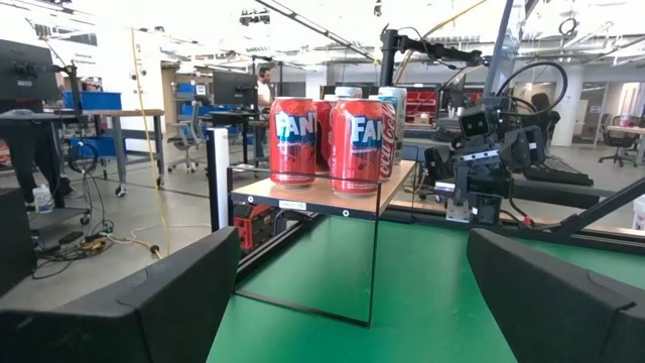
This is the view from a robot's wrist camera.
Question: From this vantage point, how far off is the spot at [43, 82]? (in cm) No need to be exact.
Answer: Roughly 283cm.

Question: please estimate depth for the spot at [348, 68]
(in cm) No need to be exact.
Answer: Looks like 441cm.

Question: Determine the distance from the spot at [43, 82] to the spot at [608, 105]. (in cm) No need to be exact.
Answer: ~591cm

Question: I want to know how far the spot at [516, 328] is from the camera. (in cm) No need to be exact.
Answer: The spot at [516, 328] sits about 8cm away.

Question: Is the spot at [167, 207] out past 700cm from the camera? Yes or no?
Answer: No

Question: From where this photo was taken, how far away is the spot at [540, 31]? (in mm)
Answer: I'd estimate 3829mm.

